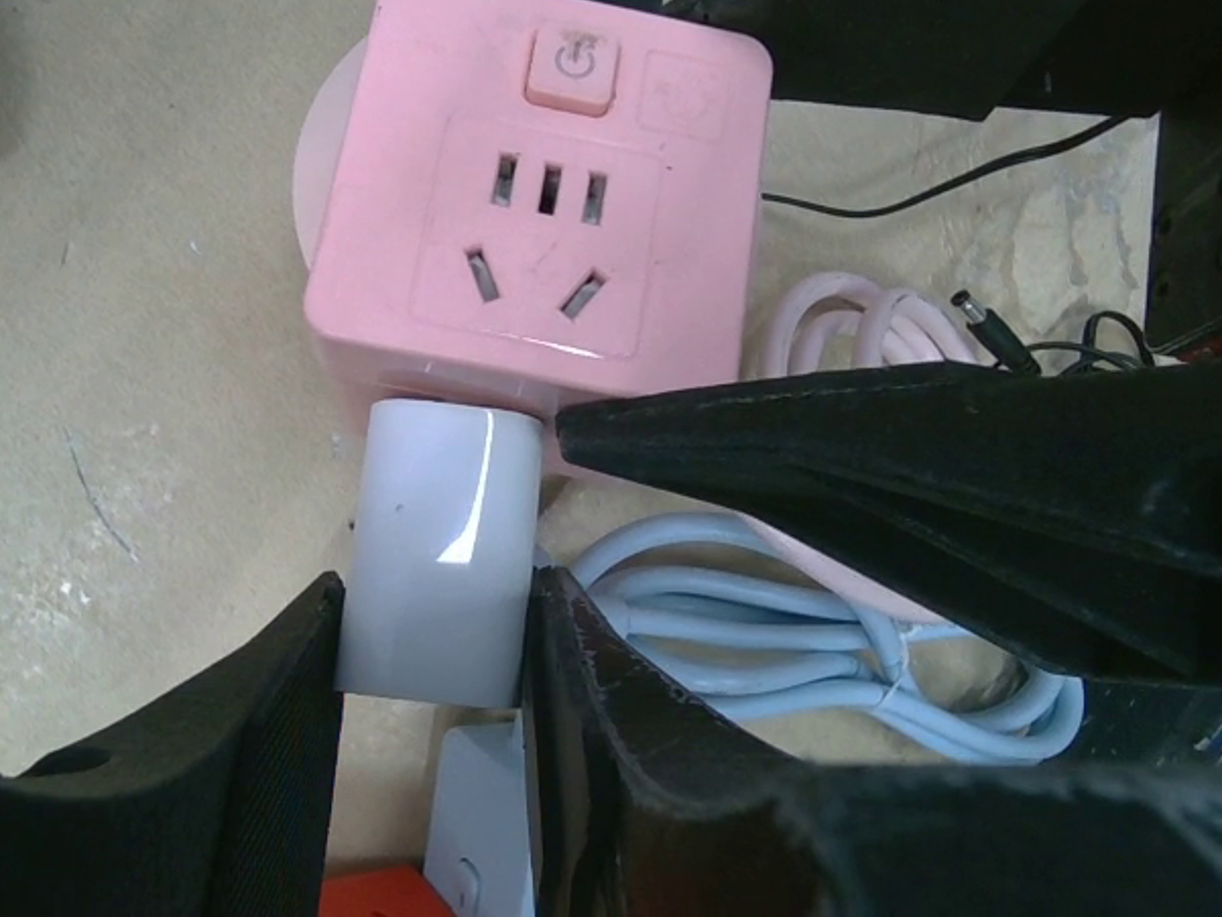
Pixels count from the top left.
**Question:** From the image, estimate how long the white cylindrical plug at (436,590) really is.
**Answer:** 4.1 cm

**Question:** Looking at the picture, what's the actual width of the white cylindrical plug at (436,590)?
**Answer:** 2.5 cm

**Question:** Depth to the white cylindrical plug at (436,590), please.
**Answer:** 12.0 cm

